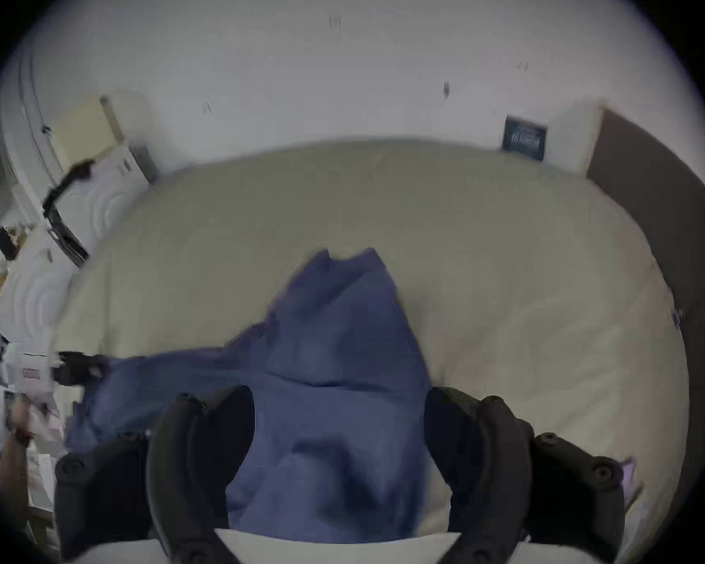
What is the depth value of point (199, 245)?
A. 384 mm B. 2329 mm C. 1277 mm D. 700 mm
A
Report the depth value at point (503, 251).
A. 447 mm B. 176 mm C. 281 mm D. 713 mm
C
Please tell me the depth of point (454, 379) as seen from the camera.
A. 199 mm B. 142 mm
A
Can you tell if point (283, 426) is more than 300 mm away from the camera?
A. Yes B. No
B
Which one is farther, camera-wise: point (306, 290) or point (318, 403)?
A. point (306, 290) B. point (318, 403)
A
